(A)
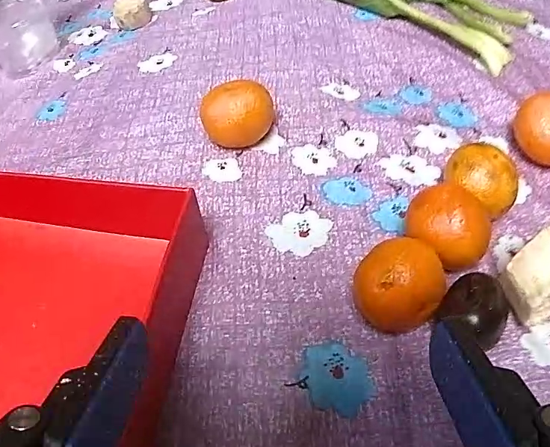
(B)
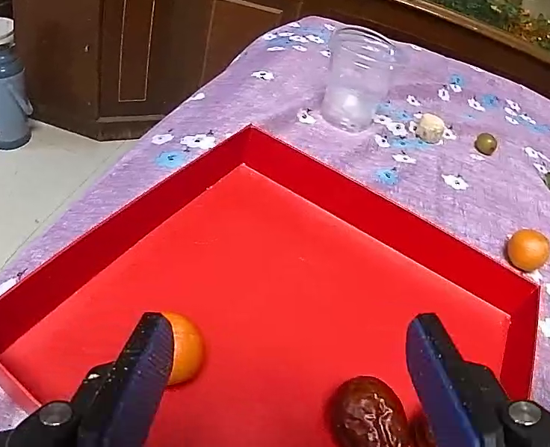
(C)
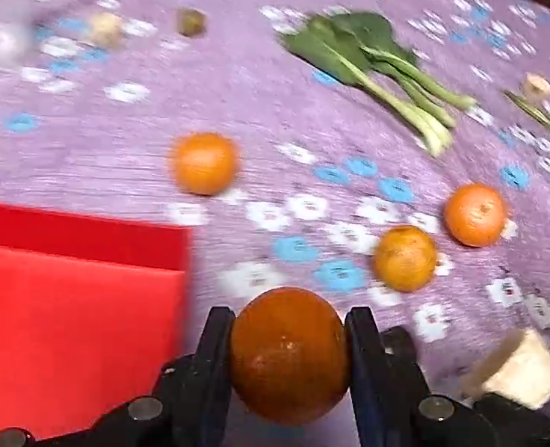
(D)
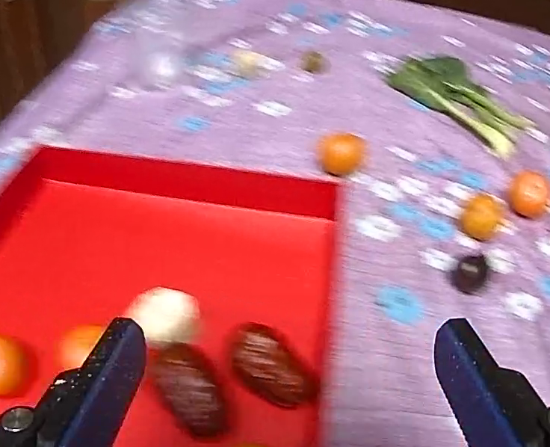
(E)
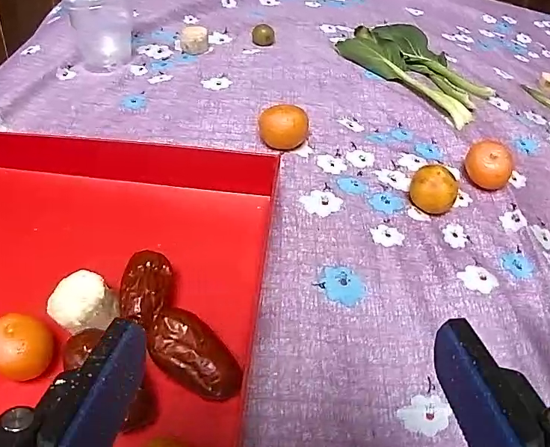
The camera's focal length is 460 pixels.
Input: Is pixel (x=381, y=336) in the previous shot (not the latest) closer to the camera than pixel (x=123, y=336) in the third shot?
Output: No.
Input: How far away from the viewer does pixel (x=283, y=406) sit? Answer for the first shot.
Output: 14.7 centimetres.
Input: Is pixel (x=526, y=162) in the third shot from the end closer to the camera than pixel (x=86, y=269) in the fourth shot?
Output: No.
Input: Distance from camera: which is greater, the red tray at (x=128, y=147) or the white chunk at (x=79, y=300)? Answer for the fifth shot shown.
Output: The red tray.
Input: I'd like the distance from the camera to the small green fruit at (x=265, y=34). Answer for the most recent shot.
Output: 45.2 centimetres.
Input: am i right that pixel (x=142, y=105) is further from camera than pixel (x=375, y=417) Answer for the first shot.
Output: Yes.
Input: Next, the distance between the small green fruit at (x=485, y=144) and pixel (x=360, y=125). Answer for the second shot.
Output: 15.2 centimetres.
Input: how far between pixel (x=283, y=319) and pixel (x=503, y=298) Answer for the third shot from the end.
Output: 17.4 centimetres.
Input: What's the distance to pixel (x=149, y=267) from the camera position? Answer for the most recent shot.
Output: 22.4 centimetres.
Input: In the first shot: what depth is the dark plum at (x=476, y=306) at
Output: 14.0 centimetres.
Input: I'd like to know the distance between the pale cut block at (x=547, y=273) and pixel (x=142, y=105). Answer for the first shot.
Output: 23.0 centimetres.
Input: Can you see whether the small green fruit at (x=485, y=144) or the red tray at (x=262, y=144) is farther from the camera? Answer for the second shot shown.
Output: The small green fruit.
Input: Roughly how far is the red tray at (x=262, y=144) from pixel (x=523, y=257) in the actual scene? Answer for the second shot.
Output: 21.8 centimetres.
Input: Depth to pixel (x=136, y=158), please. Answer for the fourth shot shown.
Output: 30.5 centimetres.
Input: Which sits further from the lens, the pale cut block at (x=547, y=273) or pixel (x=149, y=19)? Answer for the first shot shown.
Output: Pixel (x=149, y=19).
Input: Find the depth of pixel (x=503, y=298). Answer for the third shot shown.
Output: 22.9 centimetres.
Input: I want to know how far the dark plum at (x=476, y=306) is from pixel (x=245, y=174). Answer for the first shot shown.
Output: 12.0 centimetres.
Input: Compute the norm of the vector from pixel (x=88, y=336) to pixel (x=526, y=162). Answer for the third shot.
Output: 31.7 centimetres.
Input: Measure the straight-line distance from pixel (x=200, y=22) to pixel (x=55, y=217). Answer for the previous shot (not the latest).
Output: 38.7 centimetres.
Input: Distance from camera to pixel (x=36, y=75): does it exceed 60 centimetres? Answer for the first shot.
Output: No.
